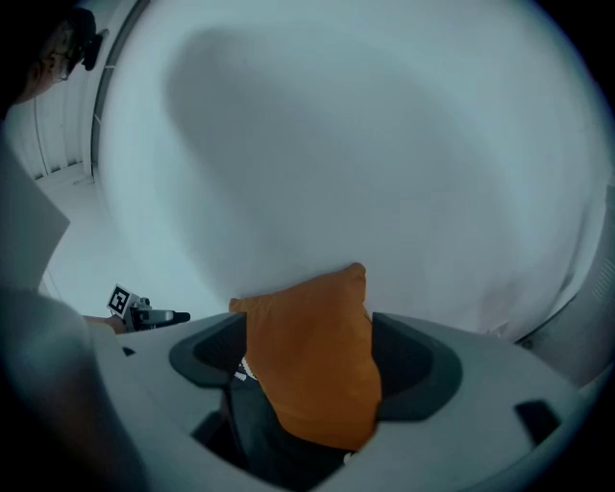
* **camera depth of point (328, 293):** 23cm
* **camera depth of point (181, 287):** 56cm
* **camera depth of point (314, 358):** 21cm
